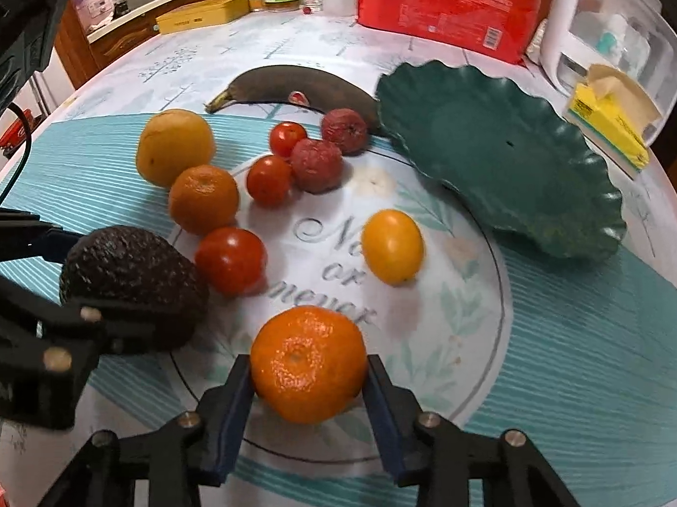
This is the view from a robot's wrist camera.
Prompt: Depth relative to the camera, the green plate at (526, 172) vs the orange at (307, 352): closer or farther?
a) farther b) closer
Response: a) farther

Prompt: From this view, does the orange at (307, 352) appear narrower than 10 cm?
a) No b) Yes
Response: b) Yes

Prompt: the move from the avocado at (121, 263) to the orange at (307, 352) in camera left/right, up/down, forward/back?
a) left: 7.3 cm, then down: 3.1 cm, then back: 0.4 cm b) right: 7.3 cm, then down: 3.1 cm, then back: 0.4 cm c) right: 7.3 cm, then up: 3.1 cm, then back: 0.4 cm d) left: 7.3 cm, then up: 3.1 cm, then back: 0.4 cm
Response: b) right: 7.3 cm, then down: 3.1 cm, then back: 0.4 cm

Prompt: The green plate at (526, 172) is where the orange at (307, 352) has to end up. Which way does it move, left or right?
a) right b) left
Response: a) right

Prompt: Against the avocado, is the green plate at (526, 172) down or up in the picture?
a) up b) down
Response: a) up

